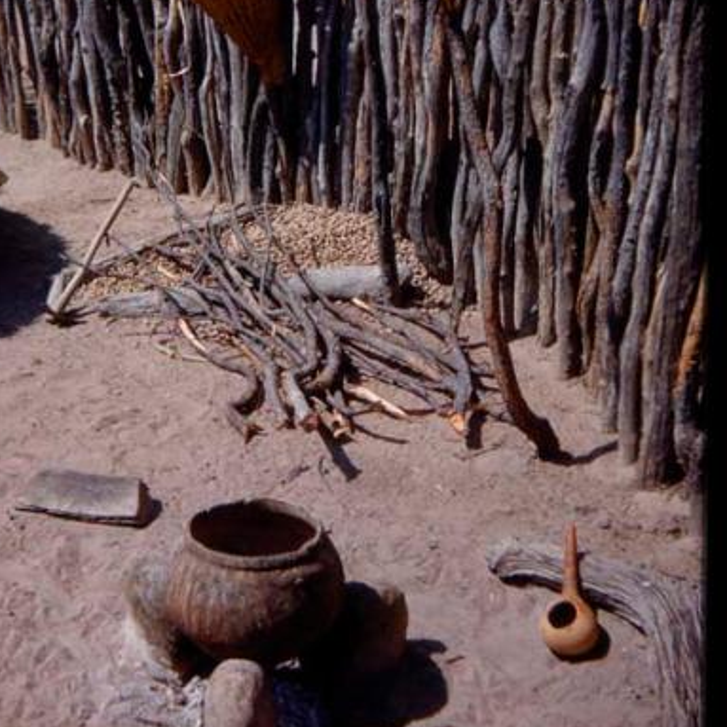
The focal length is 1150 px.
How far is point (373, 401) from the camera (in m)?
5.16
